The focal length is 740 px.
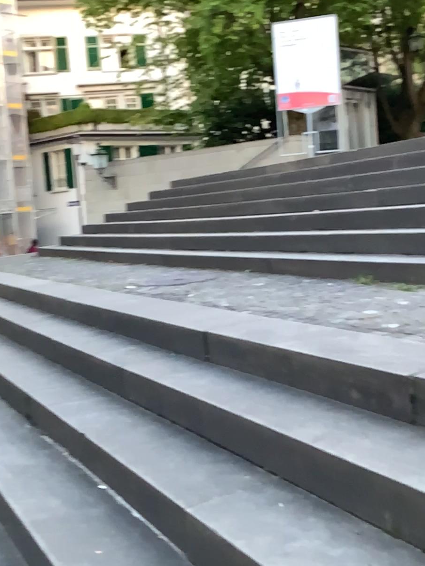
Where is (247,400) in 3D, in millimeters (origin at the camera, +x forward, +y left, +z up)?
(2720, -128, -420)

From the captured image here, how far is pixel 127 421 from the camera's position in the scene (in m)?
3.10

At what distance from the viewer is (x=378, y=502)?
6.17 feet

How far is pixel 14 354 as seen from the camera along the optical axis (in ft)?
16.2

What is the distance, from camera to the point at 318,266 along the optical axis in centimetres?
494

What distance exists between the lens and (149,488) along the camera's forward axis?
7.99 ft

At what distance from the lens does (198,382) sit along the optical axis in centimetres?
310

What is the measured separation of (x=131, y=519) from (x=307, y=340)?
35.7 inches

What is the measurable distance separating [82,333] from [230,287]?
0.95 m

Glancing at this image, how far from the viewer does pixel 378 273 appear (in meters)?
4.51

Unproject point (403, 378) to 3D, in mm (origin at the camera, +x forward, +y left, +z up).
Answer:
(2192, -558, -281)

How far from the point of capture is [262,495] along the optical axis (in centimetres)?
218

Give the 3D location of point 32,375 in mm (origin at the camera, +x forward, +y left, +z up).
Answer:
(4310, 1013, -519)

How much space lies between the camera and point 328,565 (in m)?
1.74
